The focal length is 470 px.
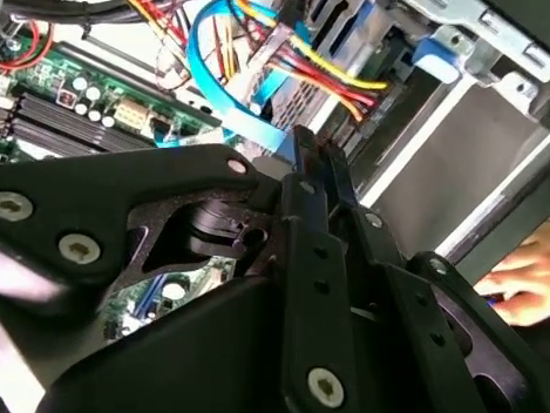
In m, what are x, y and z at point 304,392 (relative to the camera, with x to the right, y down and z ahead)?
(0.004, 0.025, 0.063)

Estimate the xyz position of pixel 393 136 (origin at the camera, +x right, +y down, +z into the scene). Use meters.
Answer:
(0.049, -0.029, 0.191)

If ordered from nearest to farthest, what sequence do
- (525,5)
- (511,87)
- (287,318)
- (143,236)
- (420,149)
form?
(287,318) < (143,236) < (525,5) < (511,87) < (420,149)

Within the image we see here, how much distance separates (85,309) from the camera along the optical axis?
7.0 centimetres

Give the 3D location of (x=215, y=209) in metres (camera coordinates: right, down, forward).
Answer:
(-0.014, 0.001, 0.108)

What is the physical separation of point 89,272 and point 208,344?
0.02 m

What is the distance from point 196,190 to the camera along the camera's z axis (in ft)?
0.33

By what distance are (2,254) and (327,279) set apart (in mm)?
53

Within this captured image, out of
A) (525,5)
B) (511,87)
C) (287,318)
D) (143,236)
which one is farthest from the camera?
(511,87)

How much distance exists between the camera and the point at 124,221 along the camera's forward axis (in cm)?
8.0

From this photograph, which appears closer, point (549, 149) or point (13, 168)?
point (13, 168)

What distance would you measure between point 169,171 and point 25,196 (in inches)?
1.20

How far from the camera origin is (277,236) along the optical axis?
0.10 metres

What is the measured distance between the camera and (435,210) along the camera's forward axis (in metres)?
0.25

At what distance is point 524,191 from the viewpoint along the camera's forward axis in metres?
0.19

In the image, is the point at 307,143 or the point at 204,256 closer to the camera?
the point at 204,256

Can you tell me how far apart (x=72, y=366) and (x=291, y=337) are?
0.101 ft

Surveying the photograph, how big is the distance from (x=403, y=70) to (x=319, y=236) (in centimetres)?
10.3

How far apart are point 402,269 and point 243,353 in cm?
4.7

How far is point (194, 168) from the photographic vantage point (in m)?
0.10

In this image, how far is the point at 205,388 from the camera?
0.07 meters

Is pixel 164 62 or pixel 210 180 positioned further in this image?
pixel 164 62

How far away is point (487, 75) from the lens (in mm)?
177
